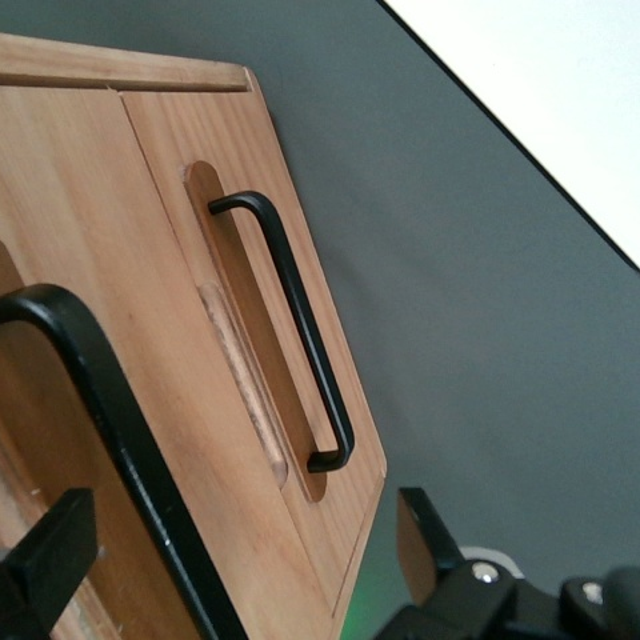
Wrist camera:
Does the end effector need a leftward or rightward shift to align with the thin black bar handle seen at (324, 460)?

Right!

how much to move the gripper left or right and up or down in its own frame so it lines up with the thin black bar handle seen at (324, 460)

Right by 4.0 centimetres, then down by 4.9 centimetres.

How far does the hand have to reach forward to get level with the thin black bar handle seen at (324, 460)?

Approximately 14.5 centimetres.

